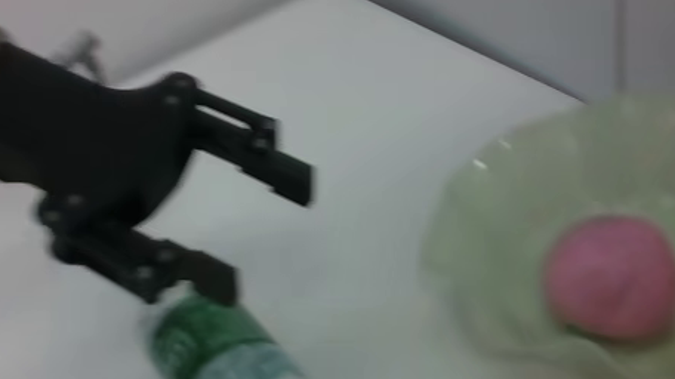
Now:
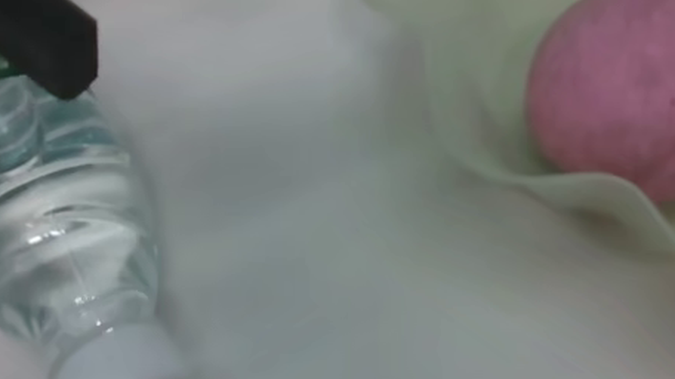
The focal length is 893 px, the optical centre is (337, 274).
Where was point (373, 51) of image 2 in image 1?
[440, 296]
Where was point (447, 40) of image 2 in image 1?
[480, 282]
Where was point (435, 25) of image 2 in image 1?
[471, 275]
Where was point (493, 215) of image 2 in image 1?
out of view
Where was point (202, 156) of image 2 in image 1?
[345, 376]
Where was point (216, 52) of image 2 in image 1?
[344, 315]
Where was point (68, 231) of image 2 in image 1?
out of view
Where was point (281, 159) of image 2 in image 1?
[393, 369]
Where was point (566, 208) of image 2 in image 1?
[572, 368]
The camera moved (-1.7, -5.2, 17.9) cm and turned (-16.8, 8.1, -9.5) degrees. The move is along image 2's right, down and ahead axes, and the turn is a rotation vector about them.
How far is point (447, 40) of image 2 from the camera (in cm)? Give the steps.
Match in image 1: (480, 282)
Lens distortion: small
Without the rotation = (480, 282) rotated by (16.8, -8.1, 9.5) degrees = (374, 30)
Disparity in x = 374 − 447 = -73 px
Pixels from centre = 374 − 337 = 37 px
Depth = (focal length × move right − pixels from centre × move ahead) / disparity = (893 × (-1.7) − 37 × 17.9) / (-73) = (-1518.1 − 662.3) / (-73) = -2180.4 / (-73) = 29.9 cm
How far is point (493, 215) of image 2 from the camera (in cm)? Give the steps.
Match in image 1: out of view, so can't triangulate
Depth by eye ≈ 28.4 cm
